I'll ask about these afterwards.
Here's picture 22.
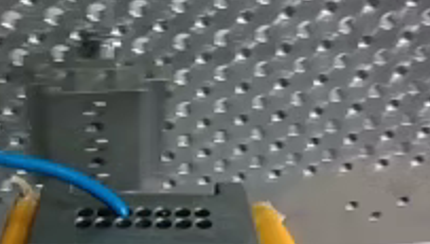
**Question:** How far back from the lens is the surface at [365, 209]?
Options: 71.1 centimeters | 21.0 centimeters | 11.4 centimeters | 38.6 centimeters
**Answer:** 38.6 centimeters

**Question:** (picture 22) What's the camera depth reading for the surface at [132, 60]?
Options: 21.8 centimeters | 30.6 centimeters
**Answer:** 30.6 centimeters

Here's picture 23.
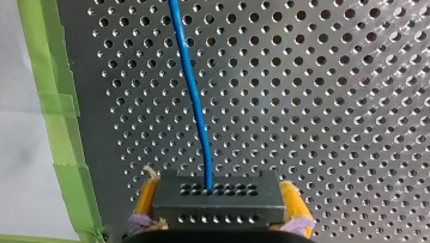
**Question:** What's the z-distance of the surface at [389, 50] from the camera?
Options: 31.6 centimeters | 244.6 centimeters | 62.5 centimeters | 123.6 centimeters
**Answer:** 31.6 centimeters

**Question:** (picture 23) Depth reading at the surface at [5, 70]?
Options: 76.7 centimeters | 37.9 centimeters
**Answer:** 37.9 centimeters

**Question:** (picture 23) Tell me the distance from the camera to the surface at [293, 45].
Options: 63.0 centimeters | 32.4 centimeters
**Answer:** 32.4 centimeters

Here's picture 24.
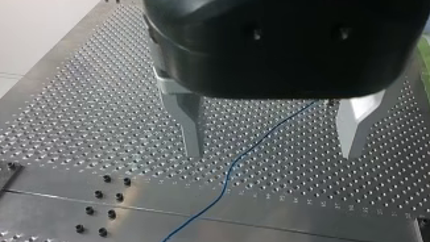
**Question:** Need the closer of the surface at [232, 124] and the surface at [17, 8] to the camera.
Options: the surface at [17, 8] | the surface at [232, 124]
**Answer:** the surface at [232, 124]

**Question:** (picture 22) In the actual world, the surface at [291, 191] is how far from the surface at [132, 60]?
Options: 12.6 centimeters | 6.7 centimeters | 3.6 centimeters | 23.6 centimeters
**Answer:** 12.6 centimeters

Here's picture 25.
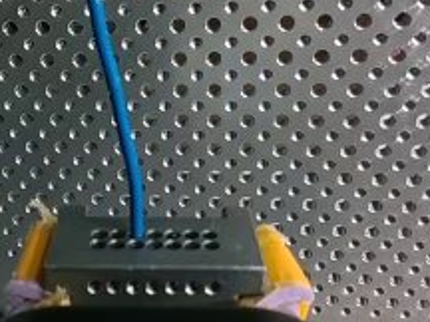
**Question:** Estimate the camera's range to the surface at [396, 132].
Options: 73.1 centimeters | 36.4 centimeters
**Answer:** 36.4 centimeters

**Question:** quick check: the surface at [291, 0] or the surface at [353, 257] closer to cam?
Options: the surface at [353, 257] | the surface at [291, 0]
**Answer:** the surface at [291, 0]

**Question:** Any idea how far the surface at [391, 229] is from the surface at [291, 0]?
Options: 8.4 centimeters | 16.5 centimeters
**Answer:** 16.5 centimeters

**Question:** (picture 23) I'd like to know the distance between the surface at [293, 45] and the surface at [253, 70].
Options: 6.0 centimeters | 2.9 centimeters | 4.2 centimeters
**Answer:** 4.2 centimeters

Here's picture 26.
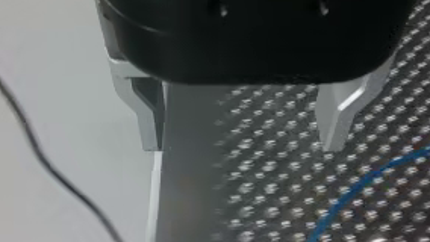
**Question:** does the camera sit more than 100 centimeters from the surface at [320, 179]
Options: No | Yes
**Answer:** No

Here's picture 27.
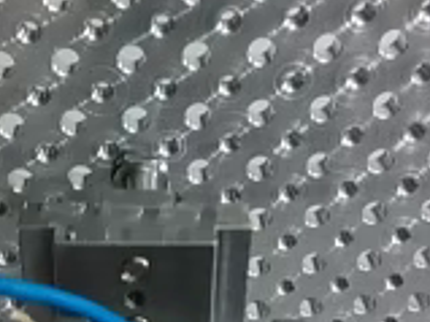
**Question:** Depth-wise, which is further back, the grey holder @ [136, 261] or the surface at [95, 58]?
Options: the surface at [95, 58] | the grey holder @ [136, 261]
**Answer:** the surface at [95, 58]

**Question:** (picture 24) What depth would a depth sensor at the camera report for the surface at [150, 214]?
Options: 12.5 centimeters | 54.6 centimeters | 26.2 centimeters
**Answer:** 54.6 centimeters

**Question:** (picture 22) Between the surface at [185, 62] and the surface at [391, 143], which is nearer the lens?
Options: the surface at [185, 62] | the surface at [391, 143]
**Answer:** the surface at [185, 62]

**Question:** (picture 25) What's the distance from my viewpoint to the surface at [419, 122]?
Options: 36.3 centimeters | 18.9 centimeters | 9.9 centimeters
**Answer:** 36.3 centimeters

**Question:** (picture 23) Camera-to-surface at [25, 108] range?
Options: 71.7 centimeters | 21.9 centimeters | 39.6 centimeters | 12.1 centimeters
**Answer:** 39.6 centimeters

